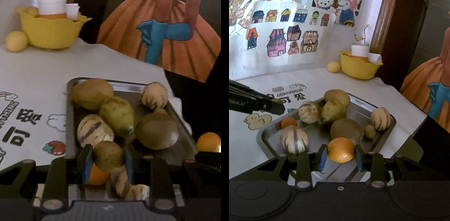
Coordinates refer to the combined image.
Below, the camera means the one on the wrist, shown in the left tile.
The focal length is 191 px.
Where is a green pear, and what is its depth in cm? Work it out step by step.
Pixel: (117, 115)
Edges: (105, 99), (133, 132)
Span in pixels = sqrt((133 - 105)^2 + (132 - 99)^2) = 43 px
Actual span: about 6.5 cm
Distance from the camera = focal length * actual span / span in pixels = 191 * 6.5 / 43 = 28.9 cm
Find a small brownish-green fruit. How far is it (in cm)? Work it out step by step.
Pixel: (108, 157)
Edges: (108, 141), (110, 174)
Span in pixels = sqrt((110 - 108)^2 + (174 - 141)^2) = 33 px
Actual span: about 2.5 cm
Distance from the camera = focal length * actual span / span in pixels = 191 * 2.5 / 33 = 14.5 cm
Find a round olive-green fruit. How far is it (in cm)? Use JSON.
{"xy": [157, 131], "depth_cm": 26.3}
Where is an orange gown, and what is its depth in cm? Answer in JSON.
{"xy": [177, 53], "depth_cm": 86.1}
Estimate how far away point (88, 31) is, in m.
0.843
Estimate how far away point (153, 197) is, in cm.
6.5
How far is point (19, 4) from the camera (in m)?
0.476
